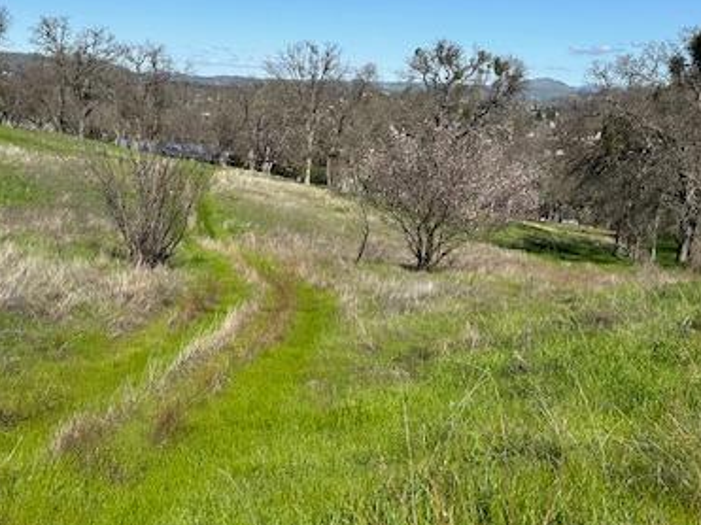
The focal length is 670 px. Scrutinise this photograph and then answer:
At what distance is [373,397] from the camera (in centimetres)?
914

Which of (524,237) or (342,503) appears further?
(524,237)

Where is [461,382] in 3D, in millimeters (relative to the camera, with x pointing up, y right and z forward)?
(-1641, 1518, 9277)

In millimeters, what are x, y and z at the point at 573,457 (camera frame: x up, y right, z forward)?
(-1638, 1864, 5724)

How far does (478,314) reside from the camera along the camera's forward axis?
14.6 meters

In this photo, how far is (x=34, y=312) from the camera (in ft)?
44.6

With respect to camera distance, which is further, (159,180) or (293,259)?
(293,259)

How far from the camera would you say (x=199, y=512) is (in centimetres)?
618

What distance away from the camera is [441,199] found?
2643 cm

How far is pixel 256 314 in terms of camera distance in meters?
15.7

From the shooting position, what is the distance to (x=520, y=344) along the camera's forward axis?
10752mm

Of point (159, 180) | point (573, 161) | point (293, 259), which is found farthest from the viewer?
point (573, 161)

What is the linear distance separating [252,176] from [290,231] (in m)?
31.9

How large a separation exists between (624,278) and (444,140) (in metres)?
8.89

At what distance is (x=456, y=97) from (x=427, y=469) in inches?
2721

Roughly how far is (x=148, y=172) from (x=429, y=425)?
52.0 ft

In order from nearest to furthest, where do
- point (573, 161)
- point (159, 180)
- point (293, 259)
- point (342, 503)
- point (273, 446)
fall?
point (342, 503) < point (273, 446) < point (159, 180) < point (293, 259) < point (573, 161)

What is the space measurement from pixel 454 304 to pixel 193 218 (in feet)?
67.9

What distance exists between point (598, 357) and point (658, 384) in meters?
1.32

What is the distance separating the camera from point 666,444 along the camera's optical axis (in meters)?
5.82

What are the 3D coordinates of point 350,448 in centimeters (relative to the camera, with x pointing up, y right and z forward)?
(-202, -1, 733)

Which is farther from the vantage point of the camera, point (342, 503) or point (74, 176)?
point (74, 176)

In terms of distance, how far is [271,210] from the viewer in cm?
4133
